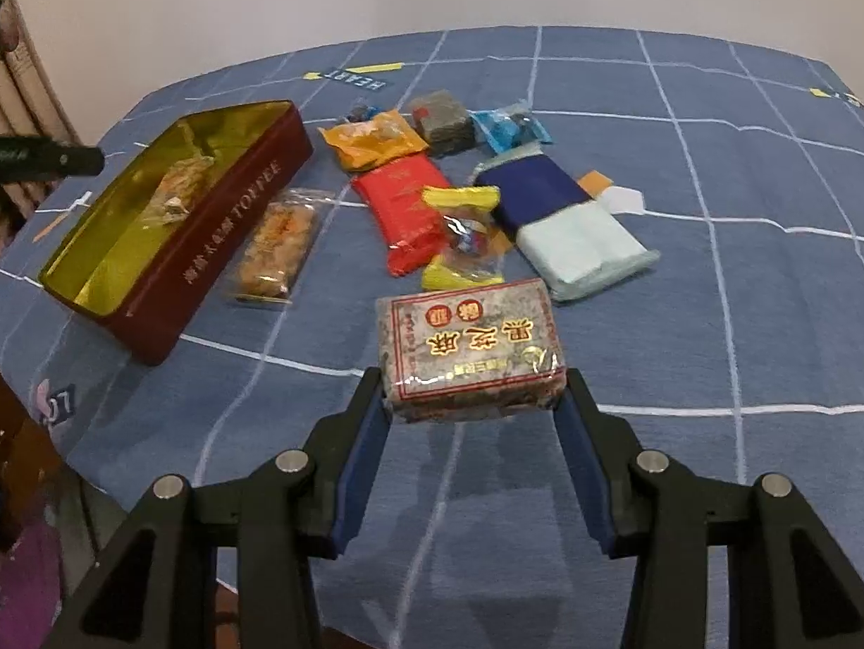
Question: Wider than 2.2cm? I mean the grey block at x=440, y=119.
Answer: yep

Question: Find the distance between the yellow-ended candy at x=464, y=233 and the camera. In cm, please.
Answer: It's about 22.2cm away.

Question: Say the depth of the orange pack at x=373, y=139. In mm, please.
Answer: That's 313mm.

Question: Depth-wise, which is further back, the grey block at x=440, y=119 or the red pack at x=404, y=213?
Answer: It would be the grey block.

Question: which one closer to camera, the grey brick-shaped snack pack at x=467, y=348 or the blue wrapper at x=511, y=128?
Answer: The grey brick-shaped snack pack is nearer the lens.

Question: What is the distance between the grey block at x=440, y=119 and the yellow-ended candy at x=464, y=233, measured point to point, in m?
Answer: approx 0.129m

